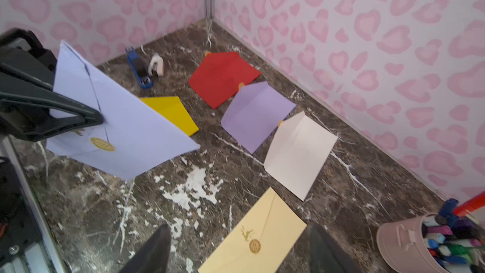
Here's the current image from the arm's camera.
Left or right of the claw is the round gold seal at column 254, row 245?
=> For the round gold seal at column 254, row 245, it's right.
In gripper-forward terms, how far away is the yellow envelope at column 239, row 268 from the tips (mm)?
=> About 165mm, forward only.
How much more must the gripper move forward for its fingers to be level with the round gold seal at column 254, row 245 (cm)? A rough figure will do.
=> The round gold seal at column 254, row 245 is 20cm ahead.
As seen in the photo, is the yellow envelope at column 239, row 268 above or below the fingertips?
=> The yellow envelope at column 239, row 268 appears below the fingertips in the photo.
